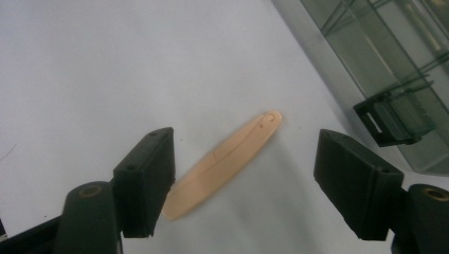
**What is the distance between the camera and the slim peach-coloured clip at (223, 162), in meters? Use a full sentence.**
Along the camera's viewing axis, the slim peach-coloured clip at (223, 162) is 0.123m out.

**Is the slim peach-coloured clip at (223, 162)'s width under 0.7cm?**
no

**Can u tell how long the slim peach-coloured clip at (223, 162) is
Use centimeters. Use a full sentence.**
Along its longest axis, the slim peach-coloured clip at (223, 162) measures 8.1cm.

